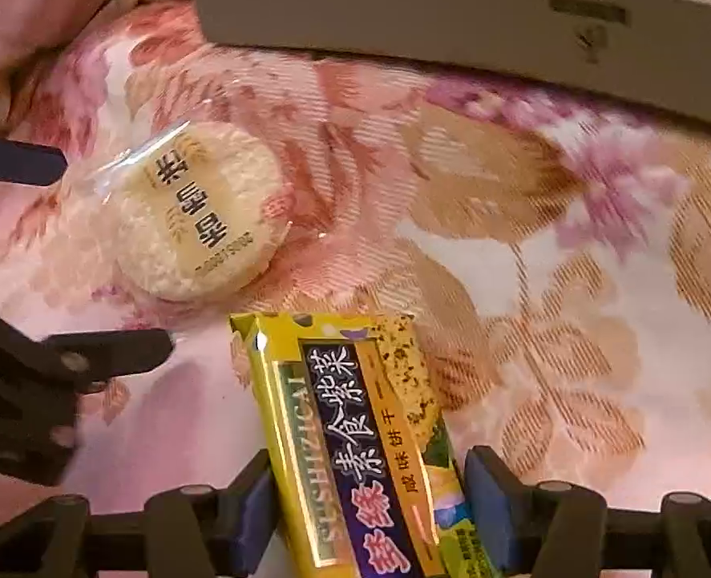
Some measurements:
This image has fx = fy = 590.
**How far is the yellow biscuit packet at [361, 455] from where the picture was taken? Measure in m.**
approximately 0.126 m

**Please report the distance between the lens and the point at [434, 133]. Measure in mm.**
approximately 184 mm

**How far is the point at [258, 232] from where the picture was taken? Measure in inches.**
approximately 8.1 in

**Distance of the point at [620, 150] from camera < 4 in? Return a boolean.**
false

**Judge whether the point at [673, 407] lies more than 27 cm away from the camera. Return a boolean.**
false

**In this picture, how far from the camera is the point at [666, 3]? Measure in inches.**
approximately 4.9 in

